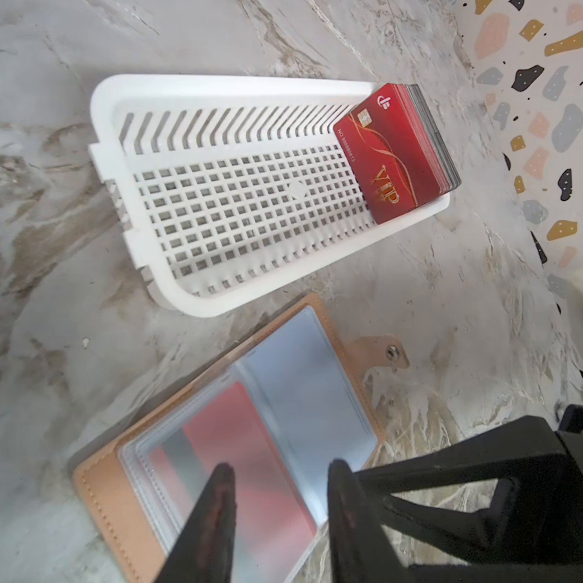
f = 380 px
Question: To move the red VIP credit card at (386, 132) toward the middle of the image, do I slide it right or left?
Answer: left

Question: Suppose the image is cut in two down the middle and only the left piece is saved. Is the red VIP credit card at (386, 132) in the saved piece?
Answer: no

